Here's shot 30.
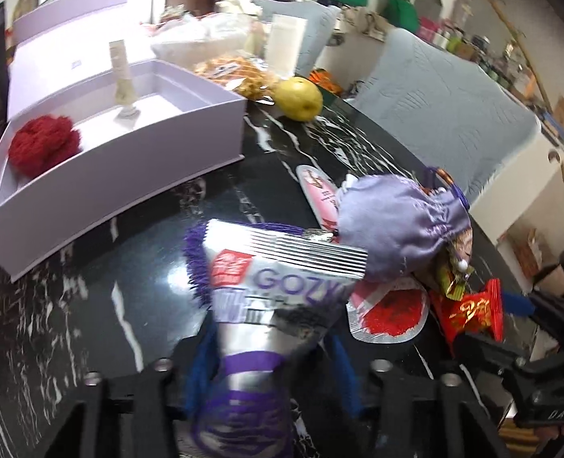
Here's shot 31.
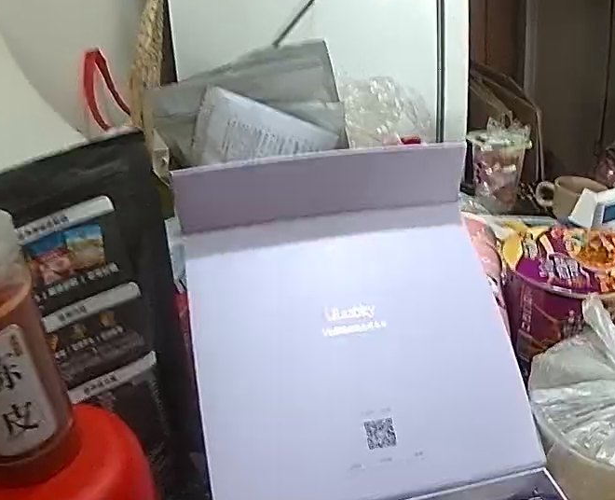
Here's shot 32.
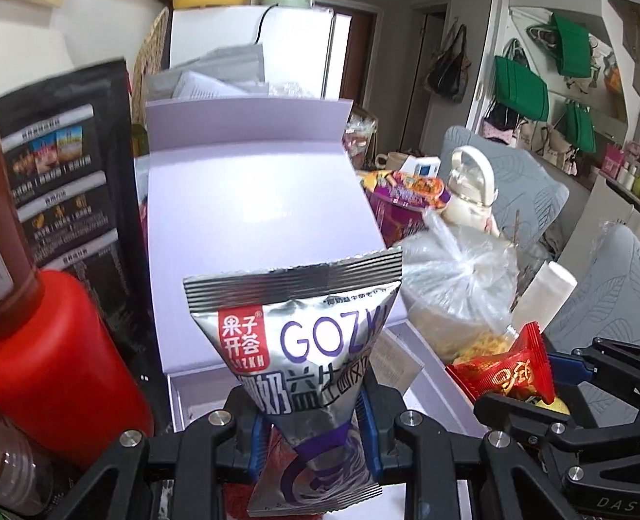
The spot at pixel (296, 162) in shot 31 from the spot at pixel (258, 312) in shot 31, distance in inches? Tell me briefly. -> I get 4.4 inches.
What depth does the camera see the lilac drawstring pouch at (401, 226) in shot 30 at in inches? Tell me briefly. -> About 4.5 inches.
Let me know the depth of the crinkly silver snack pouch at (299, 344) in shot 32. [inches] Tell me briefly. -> It's about 3.0 inches away.
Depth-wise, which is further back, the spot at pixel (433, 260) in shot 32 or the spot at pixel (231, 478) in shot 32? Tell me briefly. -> The spot at pixel (433, 260) in shot 32 is more distant.
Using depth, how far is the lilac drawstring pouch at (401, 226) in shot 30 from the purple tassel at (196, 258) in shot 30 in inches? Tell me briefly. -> Looks like 4.5 inches.
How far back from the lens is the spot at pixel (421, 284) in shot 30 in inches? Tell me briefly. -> Somewhere near 6.1 inches.
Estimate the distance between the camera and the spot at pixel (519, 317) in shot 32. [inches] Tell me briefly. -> 12.4 inches.
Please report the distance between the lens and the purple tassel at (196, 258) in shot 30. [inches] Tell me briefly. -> Close to 5.6 inches.
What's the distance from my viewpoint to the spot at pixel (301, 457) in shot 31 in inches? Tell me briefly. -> It's 13.4 inches away.
